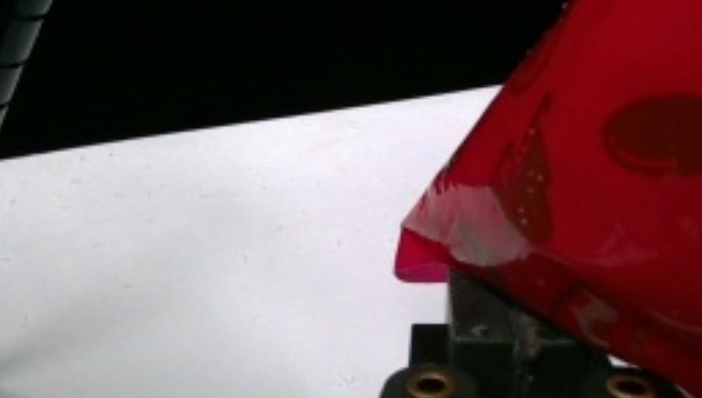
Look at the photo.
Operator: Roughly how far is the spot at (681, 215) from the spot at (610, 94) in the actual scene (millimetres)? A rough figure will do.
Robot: 17 mm
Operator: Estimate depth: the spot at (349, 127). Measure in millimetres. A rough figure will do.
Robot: 415 mm
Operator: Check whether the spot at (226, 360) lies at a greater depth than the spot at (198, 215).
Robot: No
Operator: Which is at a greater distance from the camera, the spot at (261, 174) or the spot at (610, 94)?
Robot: The spot at (261, 174)
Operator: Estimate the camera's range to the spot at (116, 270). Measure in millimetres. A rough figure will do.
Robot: 285 mm
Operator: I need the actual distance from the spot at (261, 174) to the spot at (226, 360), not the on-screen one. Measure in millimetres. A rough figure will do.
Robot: 147 mm
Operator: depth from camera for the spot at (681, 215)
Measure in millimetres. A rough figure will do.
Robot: 68 mm
